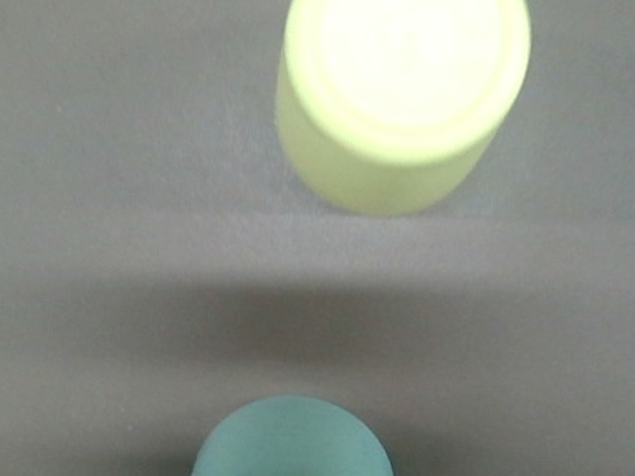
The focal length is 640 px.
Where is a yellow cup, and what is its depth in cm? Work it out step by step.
Pixel: (405, 40)
Edges: (285, 36), (516, 93)
Size in pixels = √((516 − 285)² + (93 − 36)²) = 238 px
True size ≈ 5.5 cm
Depth = focal length × true size / size in pixels = 640 × 5.5 / 238 = 14.8 cm
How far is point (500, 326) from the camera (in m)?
0.23
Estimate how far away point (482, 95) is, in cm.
14.4
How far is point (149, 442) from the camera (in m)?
0.23
